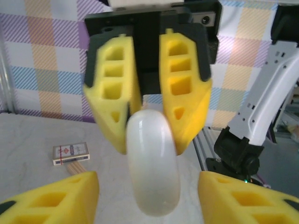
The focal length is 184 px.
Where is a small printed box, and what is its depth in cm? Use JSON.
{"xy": [70, 153], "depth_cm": 48.2}
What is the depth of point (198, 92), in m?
0.088
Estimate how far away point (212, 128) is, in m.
0.732
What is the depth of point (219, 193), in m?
0.070
